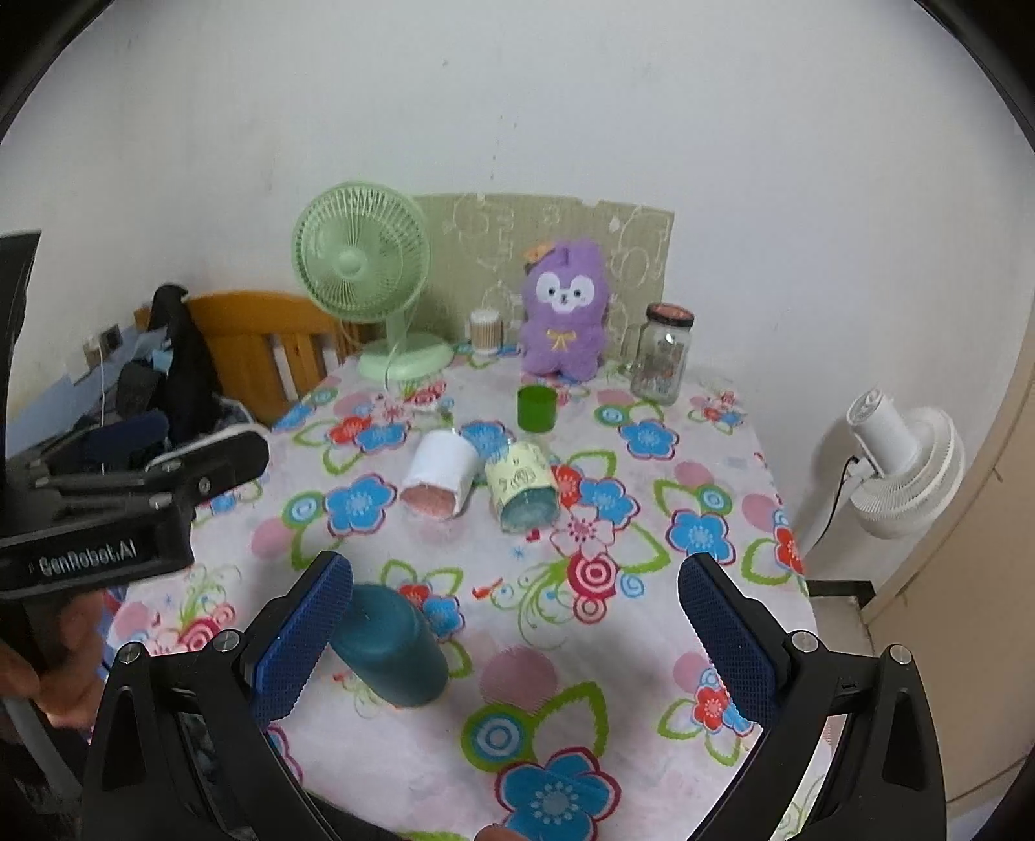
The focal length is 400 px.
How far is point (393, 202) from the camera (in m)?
0.437
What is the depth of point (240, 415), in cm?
92.1
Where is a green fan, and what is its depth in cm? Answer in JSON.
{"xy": [361, 255], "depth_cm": 46.6}
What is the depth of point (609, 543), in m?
0.380
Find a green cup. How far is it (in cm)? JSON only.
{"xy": [537, 401], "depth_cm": 53.0}
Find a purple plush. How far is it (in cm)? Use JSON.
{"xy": [566, 293], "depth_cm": 58.6}
